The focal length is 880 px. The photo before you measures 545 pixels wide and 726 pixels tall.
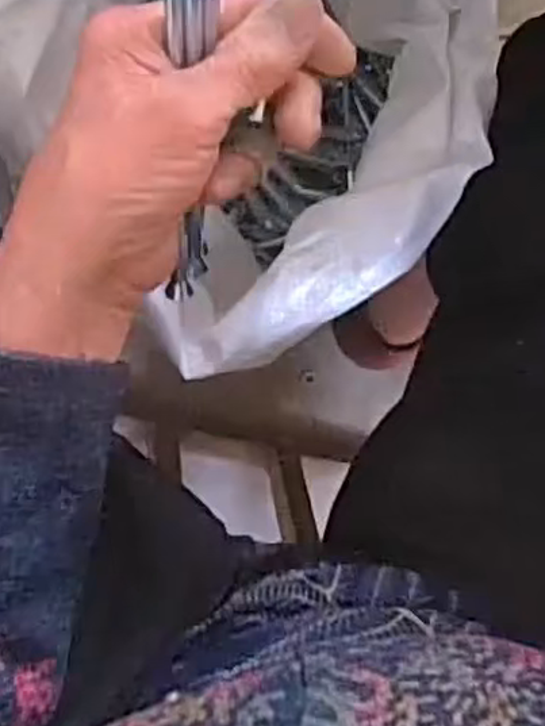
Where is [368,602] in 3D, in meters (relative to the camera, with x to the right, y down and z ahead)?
(0.040, 0.099, 0.404)

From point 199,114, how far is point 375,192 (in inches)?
7.48

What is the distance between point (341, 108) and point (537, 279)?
0.231 metres

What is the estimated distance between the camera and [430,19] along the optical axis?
44.1 cm

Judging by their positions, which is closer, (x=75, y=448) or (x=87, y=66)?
(x=87, y=66)

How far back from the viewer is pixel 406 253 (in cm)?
44.2

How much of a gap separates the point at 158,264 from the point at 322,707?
0.452 feet

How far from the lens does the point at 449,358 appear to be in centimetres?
49.6

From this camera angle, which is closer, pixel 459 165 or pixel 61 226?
pixel 61 226

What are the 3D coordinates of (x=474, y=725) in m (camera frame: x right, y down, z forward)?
(0.055, 0.098, 0.270)

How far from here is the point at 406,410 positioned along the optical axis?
1.653 ft

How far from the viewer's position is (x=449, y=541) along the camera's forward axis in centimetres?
47.3

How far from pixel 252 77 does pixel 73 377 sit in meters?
0.112

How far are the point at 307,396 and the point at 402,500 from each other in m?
0.331

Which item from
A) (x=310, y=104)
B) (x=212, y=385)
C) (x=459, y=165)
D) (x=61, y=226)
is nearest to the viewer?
(x=61, y=226)

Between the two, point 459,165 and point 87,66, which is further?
point 459,165

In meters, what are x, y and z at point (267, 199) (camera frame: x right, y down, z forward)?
(-0.004, -0.115, 0.603)

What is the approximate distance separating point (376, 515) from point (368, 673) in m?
0.211

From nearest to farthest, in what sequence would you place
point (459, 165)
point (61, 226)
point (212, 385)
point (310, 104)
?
1. point (61, 226)
2. point (310, 104)
3. point (459, 165)
4. point (212, 385)

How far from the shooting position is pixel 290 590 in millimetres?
413

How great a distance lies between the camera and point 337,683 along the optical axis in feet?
0.901

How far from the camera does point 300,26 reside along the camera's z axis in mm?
269

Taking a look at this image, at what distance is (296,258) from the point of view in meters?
0.426
